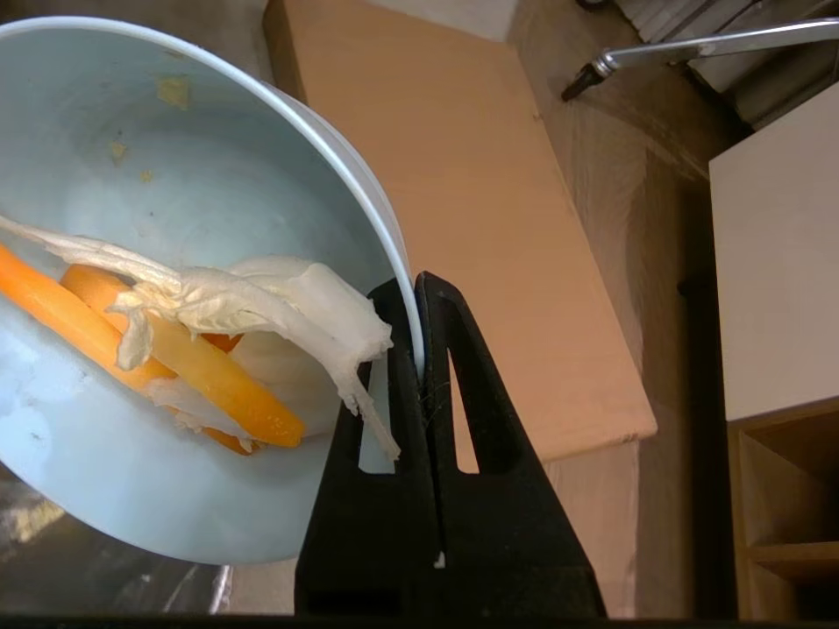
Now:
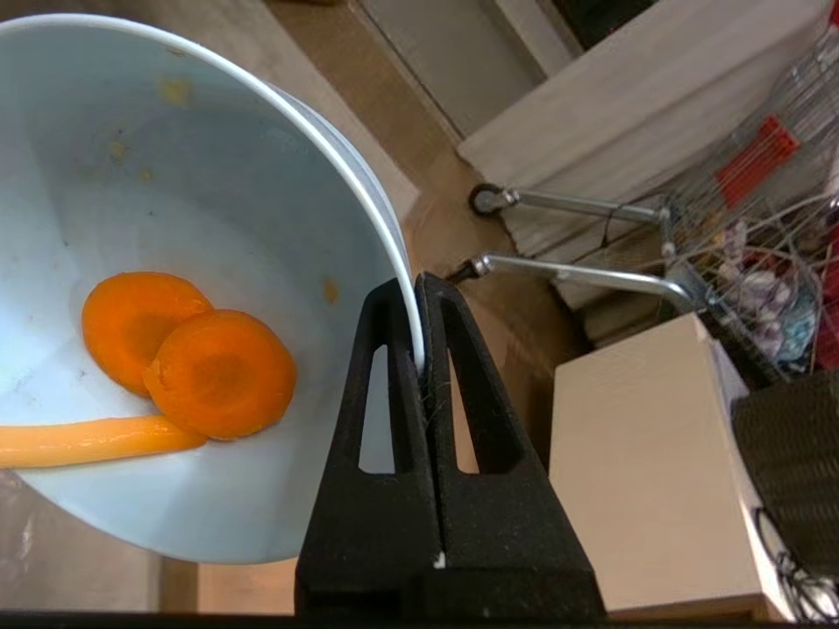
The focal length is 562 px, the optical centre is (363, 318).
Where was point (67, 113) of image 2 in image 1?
moved
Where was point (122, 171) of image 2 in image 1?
moved
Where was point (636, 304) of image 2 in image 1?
[804, 63]
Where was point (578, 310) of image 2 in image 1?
[725, 92]
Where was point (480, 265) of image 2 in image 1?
[603, 65]
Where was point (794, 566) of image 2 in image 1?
out of view
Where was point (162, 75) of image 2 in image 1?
on the gripper
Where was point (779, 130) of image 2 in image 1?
out of view
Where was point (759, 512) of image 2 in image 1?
out of view
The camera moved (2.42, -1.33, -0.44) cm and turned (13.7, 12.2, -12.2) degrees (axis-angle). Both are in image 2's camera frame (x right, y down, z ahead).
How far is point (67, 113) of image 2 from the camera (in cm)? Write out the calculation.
Same point in image 1: it moved, so can't triangulate
Depth by eye ≈ 13.1 cm
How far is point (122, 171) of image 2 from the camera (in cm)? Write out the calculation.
Same point in image 1: it moved, so can't triangulate
Depth by eye ≈ 15.3 cm
